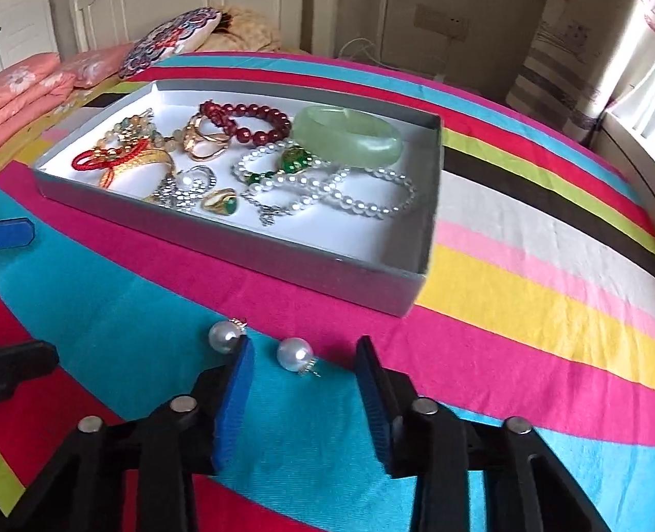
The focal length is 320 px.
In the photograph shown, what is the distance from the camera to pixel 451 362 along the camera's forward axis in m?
0.13

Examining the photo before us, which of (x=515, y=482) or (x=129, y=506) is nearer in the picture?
(x=515, y=482)

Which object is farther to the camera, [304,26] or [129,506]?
[304,26]

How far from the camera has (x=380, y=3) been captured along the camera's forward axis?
754 millimetres

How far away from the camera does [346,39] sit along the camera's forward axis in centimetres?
88.9

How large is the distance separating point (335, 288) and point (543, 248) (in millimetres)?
156

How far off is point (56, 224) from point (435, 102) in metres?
0.40

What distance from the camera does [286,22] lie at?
877 millimetres

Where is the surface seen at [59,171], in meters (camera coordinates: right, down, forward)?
(-0.227, -0.083, 0.190)

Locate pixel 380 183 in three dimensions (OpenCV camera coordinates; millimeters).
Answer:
(35, -53, 199)

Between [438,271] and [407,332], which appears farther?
[438,271]

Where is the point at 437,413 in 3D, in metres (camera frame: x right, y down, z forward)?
(0.030, 0.039, 0.074)

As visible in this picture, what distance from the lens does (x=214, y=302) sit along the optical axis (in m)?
0.14

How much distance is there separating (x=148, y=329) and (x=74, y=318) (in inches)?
1.91

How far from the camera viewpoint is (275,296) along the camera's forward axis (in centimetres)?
14.5

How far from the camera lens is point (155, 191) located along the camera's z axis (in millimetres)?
185

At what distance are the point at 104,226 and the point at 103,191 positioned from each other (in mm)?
34

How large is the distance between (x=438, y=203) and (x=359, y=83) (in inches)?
10.81

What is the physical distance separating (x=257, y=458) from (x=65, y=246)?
175 mm

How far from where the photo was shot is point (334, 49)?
92.5cm

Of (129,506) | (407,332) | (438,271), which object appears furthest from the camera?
(438,271)

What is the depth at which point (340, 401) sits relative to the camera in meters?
0.12

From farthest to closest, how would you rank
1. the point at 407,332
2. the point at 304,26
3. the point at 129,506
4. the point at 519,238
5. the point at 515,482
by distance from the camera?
the point at 304,26
the point at 519,238
the point at 407,332
the point at 129,506
the point at 515,482
